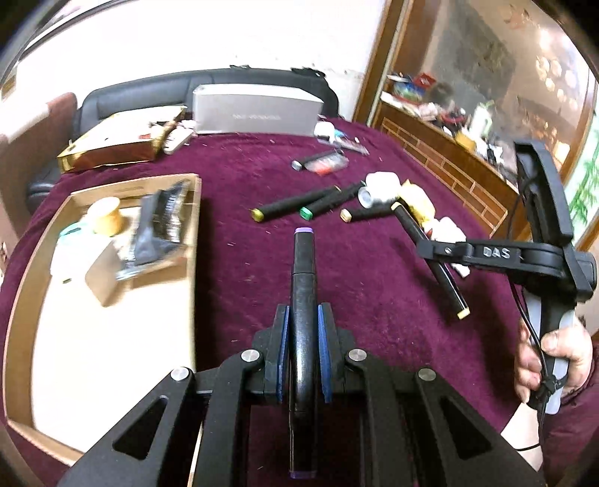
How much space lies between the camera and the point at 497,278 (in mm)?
294

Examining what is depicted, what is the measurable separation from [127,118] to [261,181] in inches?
17.58

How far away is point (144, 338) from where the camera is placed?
14.4cm

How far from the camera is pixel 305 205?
298 mm

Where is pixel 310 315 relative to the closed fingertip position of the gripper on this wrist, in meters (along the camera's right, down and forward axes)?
(0.005, -0.005, -0.025)

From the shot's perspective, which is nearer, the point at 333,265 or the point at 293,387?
the point at 293,387

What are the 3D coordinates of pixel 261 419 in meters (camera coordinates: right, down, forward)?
(-0.027, 0.116, 0.128)

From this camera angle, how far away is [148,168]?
0.304 m

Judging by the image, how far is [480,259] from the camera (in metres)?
0.128

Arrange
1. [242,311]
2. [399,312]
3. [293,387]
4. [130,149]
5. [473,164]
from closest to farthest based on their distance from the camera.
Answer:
1. [293,387]
2. [242,311]
3. [399,312]
4. [130,149]
5. [473,164]

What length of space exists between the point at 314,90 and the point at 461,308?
5.314 feet

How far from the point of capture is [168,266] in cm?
19.4

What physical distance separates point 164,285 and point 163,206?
3.19 inches

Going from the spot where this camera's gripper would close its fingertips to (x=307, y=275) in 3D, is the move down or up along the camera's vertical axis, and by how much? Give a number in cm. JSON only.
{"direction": "up", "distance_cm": 2.3}

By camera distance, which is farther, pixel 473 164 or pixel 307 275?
pixel 473 164

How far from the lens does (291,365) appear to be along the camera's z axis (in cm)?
9.3

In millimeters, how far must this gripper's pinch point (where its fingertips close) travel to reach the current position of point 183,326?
102

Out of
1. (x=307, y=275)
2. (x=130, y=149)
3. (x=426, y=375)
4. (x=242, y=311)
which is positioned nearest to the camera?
(x=426, y=375)

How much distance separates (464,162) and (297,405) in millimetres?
1131

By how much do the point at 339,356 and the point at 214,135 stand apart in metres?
0.494

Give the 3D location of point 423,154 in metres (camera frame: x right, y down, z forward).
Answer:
(0.641, -0.516, 0.991)

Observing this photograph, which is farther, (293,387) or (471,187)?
(471,187)

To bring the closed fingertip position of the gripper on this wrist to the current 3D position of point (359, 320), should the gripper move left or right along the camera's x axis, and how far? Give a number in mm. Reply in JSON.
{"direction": "right", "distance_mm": 55}

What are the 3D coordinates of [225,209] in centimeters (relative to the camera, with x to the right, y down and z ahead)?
(-9.3, -5.4, 26.9)

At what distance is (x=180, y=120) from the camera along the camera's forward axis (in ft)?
1.486

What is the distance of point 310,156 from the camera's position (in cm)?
43.0

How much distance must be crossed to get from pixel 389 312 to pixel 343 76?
194.0 cm
